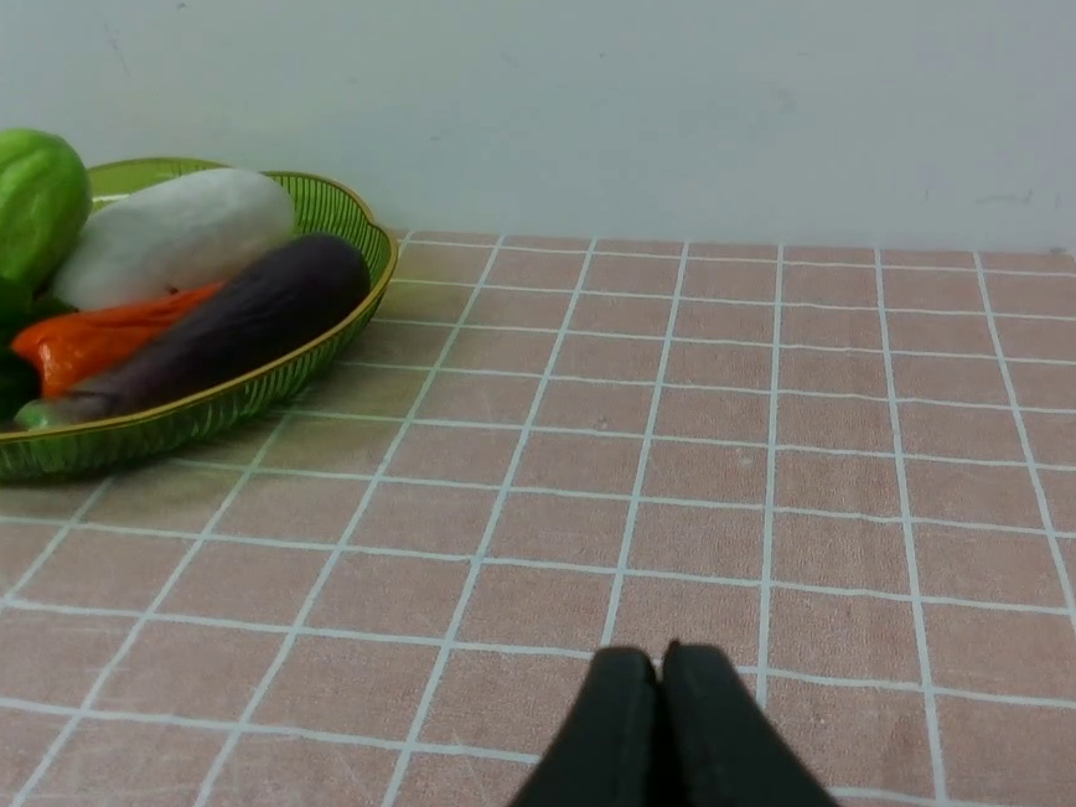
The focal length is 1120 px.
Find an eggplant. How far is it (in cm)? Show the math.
Location: (304, 285)
Edge pixels: (91, 420), (359, 253)
Span in pixels = √((359 - 91)² + (420 - 253)²) = 316 px
True span ≈ 12.0 cm
Distance = focal length · true span / span in pixels = 1120 · 12.0 / 316 = 42.5 cm
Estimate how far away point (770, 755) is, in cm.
9.1
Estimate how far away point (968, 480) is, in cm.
39.9
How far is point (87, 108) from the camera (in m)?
0.555
